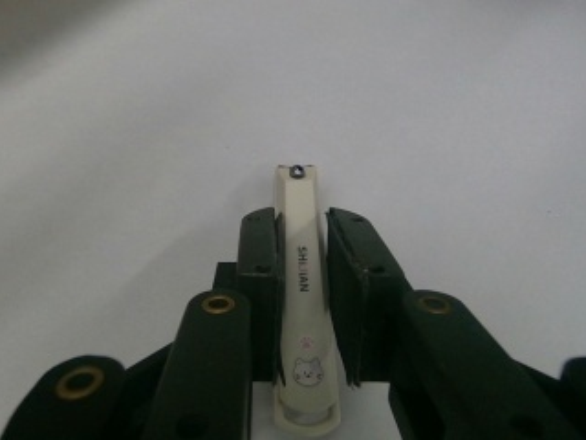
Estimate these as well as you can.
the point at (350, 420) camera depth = 104 millimetres
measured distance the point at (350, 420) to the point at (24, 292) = 97 millimetres
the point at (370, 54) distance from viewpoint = 164 millimetres
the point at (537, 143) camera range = 154 millimetres
